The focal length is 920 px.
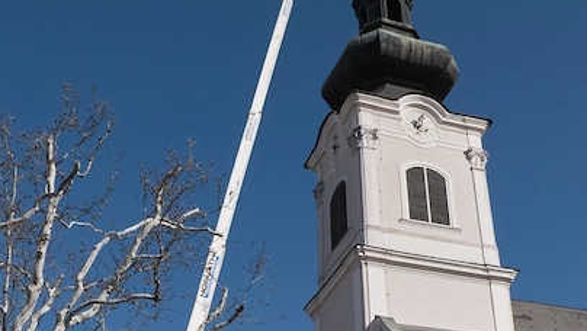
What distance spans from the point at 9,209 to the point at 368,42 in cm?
1874

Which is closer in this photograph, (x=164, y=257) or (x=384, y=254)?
(x=164, y=257)

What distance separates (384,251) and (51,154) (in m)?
13.7

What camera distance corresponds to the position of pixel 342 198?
26481mm

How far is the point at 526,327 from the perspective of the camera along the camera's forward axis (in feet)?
80.7

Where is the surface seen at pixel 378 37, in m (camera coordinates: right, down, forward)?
(2.60, -3.94, 28.23)

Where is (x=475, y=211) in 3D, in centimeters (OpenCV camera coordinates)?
(506, 127, 2580)

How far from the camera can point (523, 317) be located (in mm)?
25165

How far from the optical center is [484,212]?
84.8ft

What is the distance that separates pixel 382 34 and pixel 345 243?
6976 mm

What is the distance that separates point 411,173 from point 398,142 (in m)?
1.01

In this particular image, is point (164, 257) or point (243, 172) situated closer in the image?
point (164, 257)

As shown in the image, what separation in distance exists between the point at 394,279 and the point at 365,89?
708cm

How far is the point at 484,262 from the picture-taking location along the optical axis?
24.8 meters

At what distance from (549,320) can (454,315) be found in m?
3.43

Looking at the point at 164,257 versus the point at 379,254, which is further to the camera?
the point at 379,254

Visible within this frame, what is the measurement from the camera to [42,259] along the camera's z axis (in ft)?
34.2

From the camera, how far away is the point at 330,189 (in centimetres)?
2748

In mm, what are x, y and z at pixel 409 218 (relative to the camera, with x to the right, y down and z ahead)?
(3099, 1422, 24864)

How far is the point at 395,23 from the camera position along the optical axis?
98.4ft

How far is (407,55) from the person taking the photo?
28.3m
